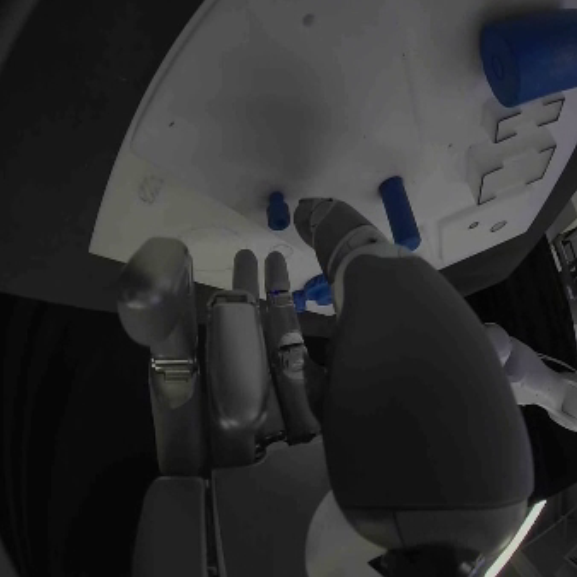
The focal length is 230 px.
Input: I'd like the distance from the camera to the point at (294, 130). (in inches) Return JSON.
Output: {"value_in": 3.7}
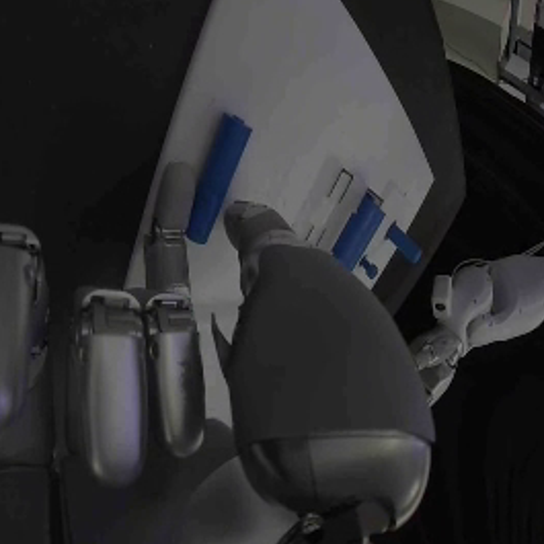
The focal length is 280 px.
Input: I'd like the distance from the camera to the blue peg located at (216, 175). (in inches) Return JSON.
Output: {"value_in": 4.6}
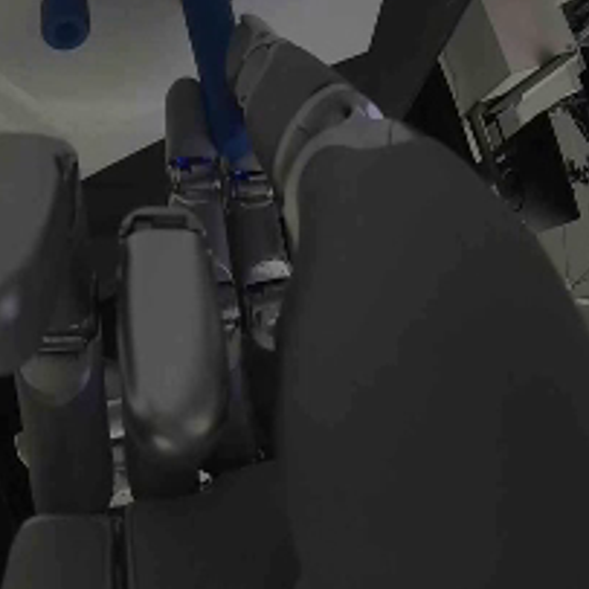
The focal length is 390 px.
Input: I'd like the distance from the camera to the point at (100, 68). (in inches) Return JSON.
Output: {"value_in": 5.3}
